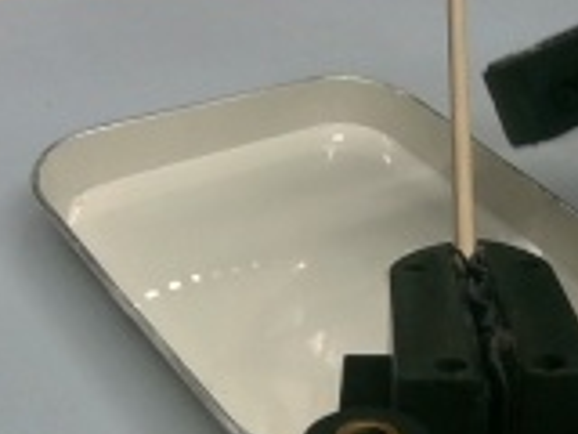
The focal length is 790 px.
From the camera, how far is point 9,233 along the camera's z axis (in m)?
0.251

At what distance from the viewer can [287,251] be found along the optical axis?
0.841ft

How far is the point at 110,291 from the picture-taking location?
0.702ft

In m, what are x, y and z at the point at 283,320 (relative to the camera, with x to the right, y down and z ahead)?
(-0.001, 0.031, 0.231)

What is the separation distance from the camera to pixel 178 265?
24.5cm

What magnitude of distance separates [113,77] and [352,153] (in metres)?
0.103

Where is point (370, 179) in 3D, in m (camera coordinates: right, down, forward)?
(0.031, -0.014, 0.296)

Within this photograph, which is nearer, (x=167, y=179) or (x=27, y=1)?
(x=167, y=179)

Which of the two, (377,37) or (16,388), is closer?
(16,388)

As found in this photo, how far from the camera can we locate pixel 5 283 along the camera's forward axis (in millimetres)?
234

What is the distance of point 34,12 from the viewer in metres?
0.370

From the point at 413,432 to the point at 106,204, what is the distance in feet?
0.682

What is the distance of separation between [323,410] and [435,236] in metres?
0.091

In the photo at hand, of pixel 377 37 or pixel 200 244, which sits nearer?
pixel 200 244

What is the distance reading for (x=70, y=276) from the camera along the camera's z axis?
239 mm

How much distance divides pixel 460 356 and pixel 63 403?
14.7 cm

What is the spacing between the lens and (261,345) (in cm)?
22.2

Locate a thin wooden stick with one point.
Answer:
[456, 52]
